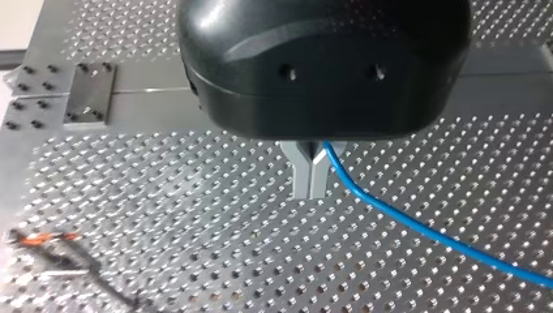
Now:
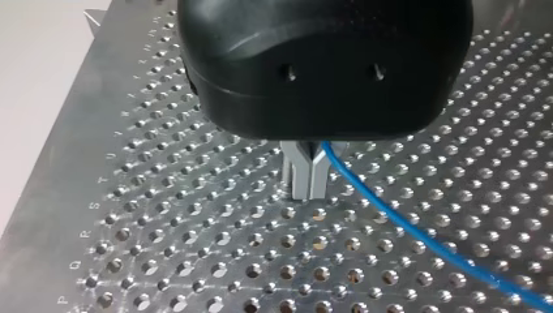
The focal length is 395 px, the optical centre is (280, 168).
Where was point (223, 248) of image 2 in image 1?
out of view
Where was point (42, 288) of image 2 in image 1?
out of view
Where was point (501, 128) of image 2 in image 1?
[298, 227]
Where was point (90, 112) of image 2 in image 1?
out of view
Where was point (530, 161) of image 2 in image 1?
[313, 256]
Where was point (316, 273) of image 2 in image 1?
out of view
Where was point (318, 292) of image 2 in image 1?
out of view
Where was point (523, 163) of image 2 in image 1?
[307, 259]
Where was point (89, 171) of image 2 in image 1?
out of view
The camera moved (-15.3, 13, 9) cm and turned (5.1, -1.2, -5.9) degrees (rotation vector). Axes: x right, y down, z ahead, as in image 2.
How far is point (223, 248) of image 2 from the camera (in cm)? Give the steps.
In image 1: out of view, so can't triangulate
Depth by eye ≈ 24.1 cm
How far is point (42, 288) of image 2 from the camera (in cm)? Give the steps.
In image 1: out of view, so can't triangulate
Depth by eye ≈ 22.2 cm
